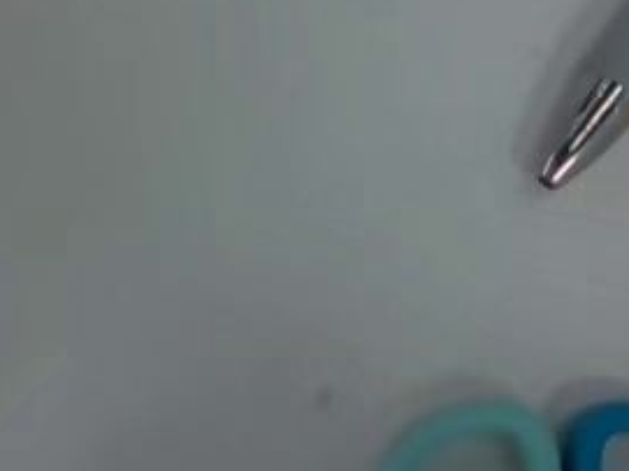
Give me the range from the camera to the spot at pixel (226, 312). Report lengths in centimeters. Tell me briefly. About 19.3cm from the camera.
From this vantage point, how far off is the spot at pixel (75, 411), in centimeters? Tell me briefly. I'd estimate 18.9cm.
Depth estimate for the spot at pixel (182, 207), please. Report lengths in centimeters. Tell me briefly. Roughly 19.4cm.
